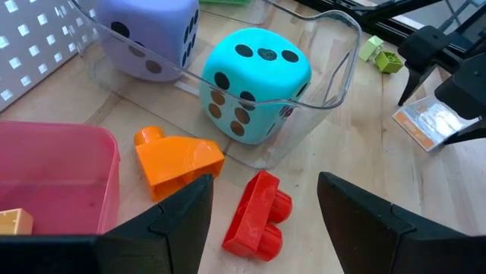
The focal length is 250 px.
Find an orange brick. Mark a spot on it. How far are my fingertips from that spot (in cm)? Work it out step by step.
Where the fingertips would meet: at (267, 182), depth ≈ 11.0 cm
Orange brick: at (176, 161), depth ≈ 19.5 cm
Ahead = object depth - fingertip depth = 19.5 - 11.0 = 8.5 cm
Right of the fingertips ≈ -6.4 cm
Down from the fingertips ≈ -0.1 cm
Straight-line distance = √(ahead² + right² + down²) = √(8.5² + (-6.4)² + (-0.1)²) = 10.6 cm
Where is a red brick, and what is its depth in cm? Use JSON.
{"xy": [258, 217], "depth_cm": 18.4}
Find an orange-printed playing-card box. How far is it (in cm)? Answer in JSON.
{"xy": [429, 122], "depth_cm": 33.7}
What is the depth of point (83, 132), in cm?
15.2
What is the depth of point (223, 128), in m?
0.25
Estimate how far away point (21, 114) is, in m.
0.21
